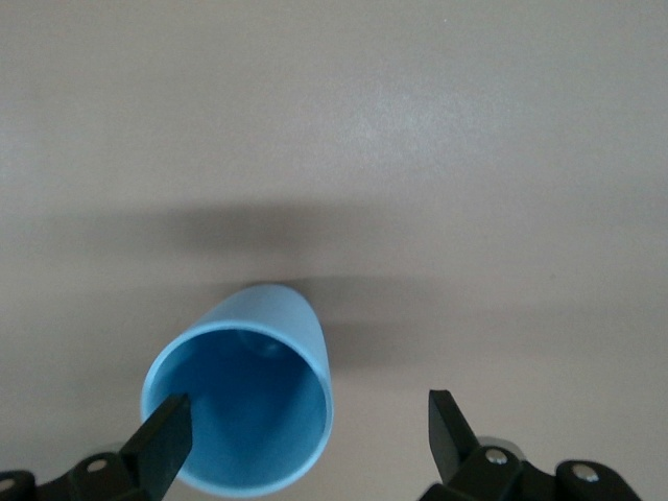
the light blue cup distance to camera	246 mm
